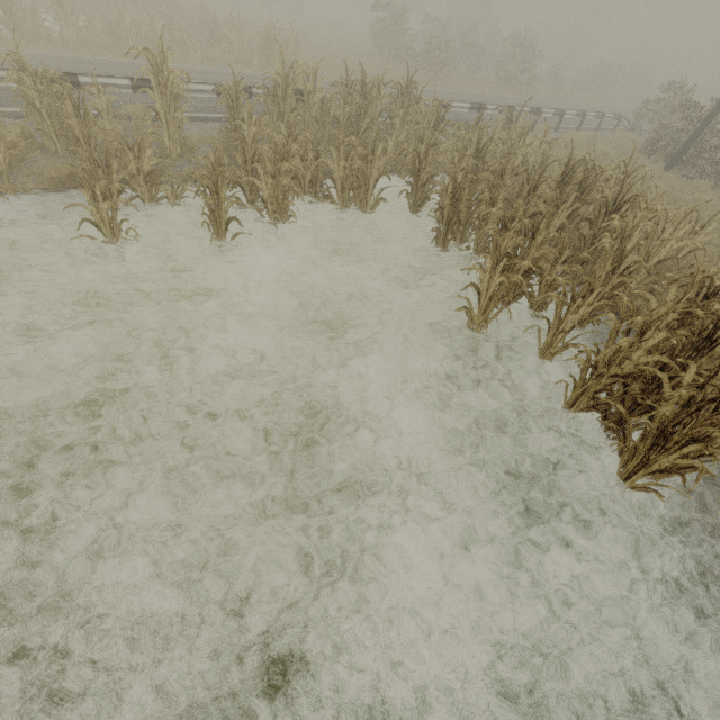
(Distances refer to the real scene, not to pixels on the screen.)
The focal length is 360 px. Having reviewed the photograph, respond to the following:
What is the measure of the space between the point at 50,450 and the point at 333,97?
10282mm

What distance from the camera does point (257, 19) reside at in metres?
34.7

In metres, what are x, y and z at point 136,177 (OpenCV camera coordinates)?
(-3.87, -3.17, 6.25)

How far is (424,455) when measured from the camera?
4.23m

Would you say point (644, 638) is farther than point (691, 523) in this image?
No

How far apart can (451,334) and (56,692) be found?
561 cm

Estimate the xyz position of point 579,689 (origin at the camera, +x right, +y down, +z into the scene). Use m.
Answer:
(1.74, 2.60, 2.84)

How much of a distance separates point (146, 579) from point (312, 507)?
1526mm

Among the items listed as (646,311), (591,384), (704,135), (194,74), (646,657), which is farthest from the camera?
(704,135)

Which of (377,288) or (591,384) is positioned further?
(377,288)

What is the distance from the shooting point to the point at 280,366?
16.7ft

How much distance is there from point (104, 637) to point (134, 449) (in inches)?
66.6

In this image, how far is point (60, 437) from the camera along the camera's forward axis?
12.8ft

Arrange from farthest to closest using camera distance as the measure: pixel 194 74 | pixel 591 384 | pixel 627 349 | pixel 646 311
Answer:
pixel 194 74, pixel 646 311, pixel 591 384, pixel 627 349

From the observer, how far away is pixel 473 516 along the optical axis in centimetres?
375

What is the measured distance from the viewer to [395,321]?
19.5 feet

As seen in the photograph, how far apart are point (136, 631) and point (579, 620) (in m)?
3.73

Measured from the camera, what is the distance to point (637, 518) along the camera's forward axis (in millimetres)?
3852

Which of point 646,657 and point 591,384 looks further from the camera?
point 591,384

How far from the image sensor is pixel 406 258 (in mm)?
7453
